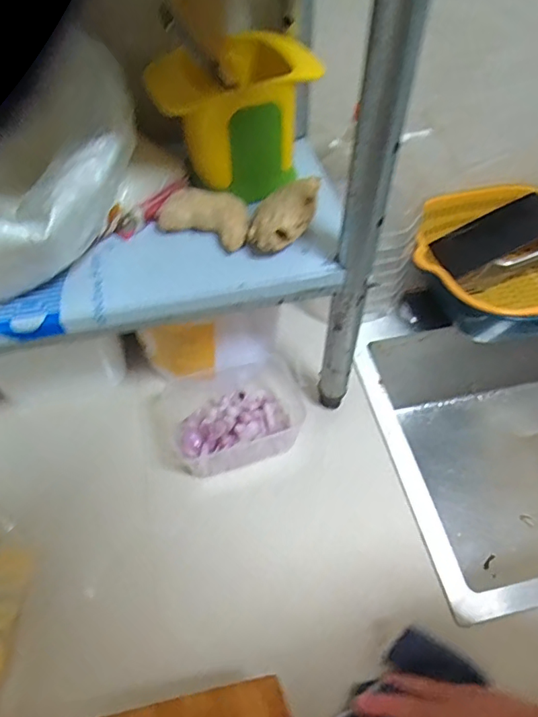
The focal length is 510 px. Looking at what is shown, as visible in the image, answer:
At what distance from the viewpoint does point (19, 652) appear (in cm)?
44.0

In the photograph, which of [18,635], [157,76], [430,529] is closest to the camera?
[157,76]

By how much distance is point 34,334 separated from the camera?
392mm

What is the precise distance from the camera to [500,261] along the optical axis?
2.143 ft

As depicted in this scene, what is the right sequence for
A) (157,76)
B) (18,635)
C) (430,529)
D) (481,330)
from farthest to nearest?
(481,330) > (430,529) > (18,635) > (157,76)

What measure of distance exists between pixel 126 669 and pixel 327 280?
15.38 inches

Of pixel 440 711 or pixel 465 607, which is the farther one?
pixel 465 607

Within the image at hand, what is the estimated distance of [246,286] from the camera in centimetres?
41.2

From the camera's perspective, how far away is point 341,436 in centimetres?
57.7

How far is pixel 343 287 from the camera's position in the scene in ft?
1.427

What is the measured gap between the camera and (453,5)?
0.543 meters

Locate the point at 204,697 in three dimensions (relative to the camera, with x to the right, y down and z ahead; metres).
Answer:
(-0.046, 0.242, 0.362)

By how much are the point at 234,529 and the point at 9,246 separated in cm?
33.4

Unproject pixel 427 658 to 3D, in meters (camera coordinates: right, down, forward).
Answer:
(0.135, 0.255, 0.432)

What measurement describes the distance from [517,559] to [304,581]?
361mm

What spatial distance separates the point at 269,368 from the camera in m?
0.595

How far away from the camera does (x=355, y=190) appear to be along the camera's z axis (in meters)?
0.364

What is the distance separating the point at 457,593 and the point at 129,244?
1.451 feet

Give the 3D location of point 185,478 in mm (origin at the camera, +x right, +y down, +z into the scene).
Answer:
(-90, 130, 548)

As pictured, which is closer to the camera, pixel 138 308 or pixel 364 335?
pixel 138 308

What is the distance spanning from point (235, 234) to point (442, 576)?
1.230ft

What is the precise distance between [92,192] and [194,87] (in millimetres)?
122

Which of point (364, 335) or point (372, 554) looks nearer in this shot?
point (372, 554)
